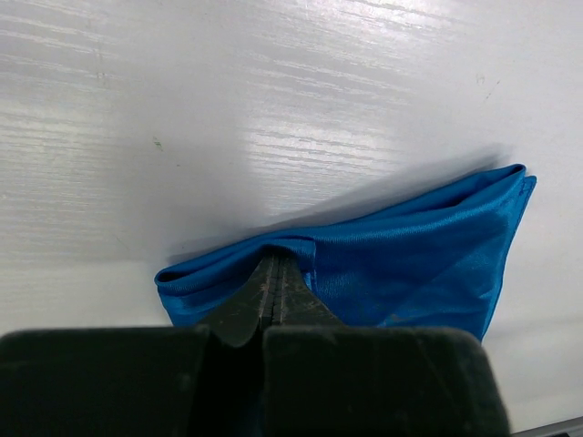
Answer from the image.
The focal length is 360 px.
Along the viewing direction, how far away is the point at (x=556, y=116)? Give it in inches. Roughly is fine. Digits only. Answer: 6
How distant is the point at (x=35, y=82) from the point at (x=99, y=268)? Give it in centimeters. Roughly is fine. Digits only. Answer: 7
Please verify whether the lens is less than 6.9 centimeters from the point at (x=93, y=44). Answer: no
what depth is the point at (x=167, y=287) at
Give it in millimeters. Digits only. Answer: 144
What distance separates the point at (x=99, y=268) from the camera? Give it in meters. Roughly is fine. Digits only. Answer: 0.14
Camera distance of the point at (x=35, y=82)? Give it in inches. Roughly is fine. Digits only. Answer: 4
